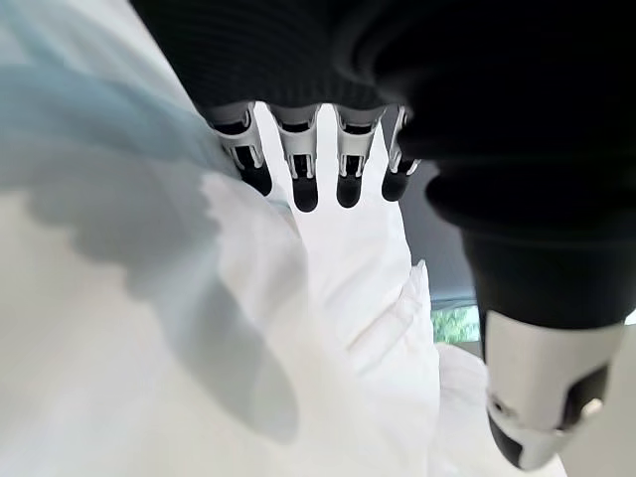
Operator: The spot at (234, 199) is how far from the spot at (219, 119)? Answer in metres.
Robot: 0.036
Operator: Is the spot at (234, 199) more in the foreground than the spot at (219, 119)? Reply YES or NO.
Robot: NO
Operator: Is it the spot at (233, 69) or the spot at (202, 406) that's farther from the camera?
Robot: spot at (202, 406)
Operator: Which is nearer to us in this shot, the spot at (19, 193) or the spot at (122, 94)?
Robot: spot at (19, 193)
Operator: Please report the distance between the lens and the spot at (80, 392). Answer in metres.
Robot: 0.084
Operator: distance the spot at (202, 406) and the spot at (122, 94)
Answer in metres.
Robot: 0.113
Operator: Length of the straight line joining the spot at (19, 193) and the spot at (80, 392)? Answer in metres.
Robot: 0.057
